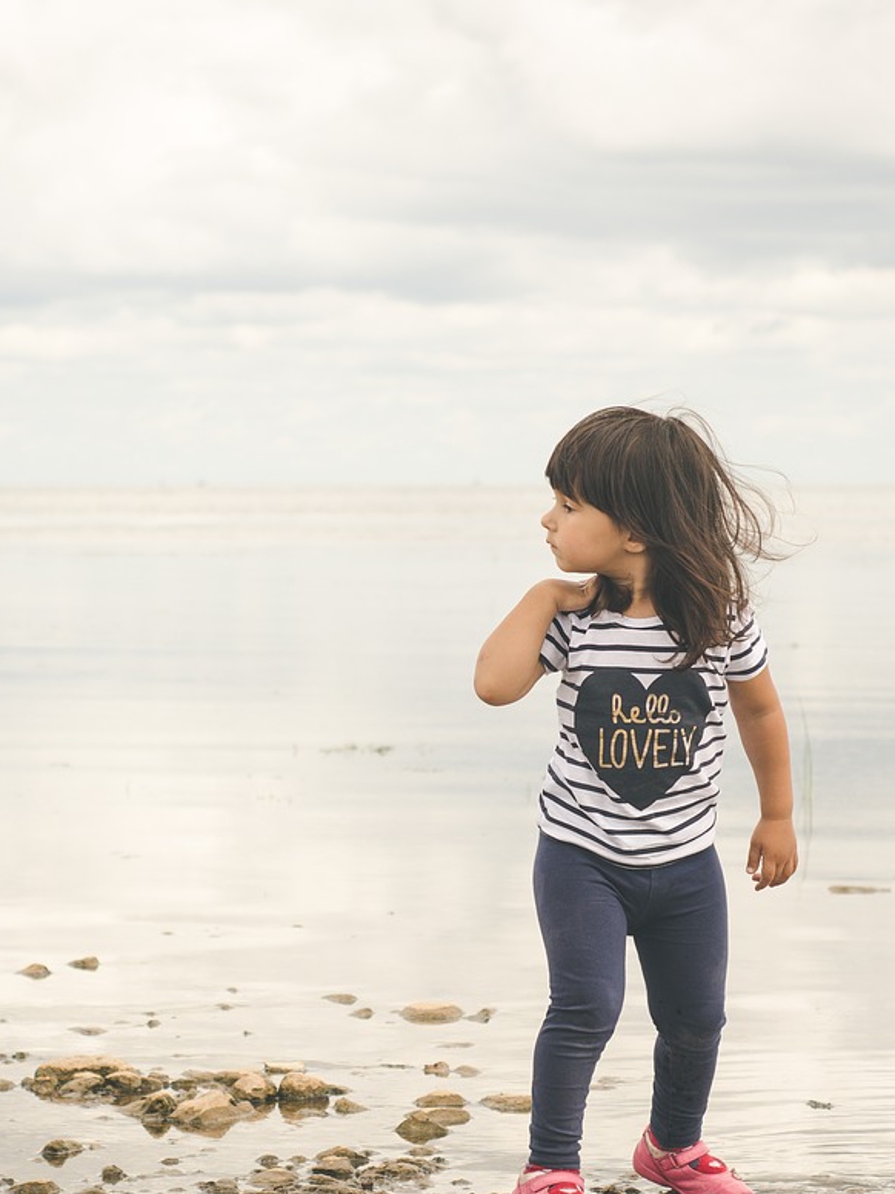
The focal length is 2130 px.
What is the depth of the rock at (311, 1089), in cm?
635.9
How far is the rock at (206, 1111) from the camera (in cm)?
613.3
